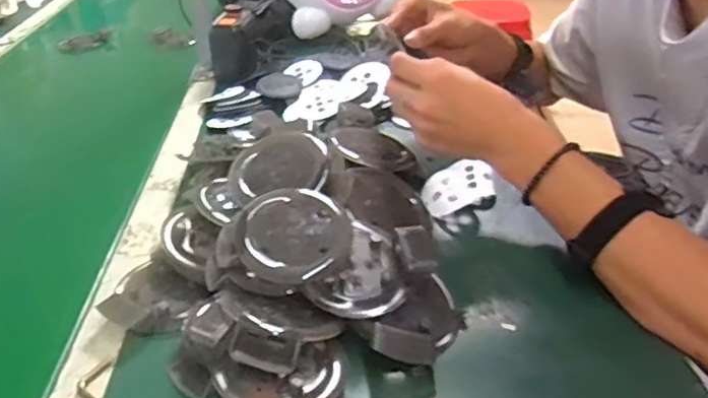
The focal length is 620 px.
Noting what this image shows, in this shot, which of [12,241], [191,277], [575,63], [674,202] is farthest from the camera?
[12,241]

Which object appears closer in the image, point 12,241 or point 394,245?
point 394,245

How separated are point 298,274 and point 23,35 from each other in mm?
952

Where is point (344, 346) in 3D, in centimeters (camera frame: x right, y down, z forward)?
(-0.9, 10.0, 44.5)

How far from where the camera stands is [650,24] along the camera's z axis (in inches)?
27.51

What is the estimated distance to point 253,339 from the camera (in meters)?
0.424

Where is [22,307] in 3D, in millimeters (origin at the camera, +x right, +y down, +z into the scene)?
(-537, 177, 958)

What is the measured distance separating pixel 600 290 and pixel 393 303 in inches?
6.40

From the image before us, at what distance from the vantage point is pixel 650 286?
474mm

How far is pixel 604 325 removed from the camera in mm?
496

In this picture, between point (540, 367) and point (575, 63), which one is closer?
point (540, 367)

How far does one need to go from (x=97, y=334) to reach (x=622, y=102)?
0.637 m

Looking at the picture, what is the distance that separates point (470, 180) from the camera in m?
0.641

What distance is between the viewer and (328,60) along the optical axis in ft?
2.834

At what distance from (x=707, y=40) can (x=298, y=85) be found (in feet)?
1.457

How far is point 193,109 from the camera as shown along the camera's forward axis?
0.815 meters

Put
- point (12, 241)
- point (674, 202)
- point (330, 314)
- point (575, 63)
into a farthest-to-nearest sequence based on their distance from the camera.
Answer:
point (12, 241) > point (575, 63) > point (674, 202) > point (330, 314)

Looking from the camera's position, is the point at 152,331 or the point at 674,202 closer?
the point at 152,331

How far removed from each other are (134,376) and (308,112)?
0.422 m

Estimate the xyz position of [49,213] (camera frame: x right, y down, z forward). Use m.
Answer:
(-0.531, 0.028, 1.020)

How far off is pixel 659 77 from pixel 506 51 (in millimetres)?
163

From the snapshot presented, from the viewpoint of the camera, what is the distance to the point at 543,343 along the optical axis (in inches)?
18.89

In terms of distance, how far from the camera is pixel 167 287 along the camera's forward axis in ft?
1.673
